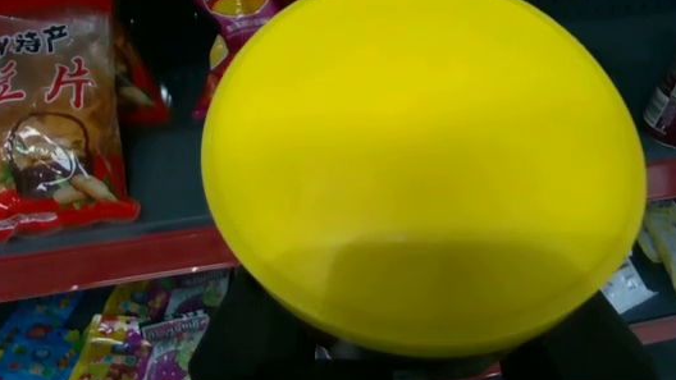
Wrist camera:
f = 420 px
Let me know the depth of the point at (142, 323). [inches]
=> 29.4 in
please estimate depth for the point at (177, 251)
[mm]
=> 362 mm
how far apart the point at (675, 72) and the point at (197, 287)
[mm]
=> 780 mm
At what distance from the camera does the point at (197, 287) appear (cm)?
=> 80.0 cm
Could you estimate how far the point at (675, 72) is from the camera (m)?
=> 0.365 m
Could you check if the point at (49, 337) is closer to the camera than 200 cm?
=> yes
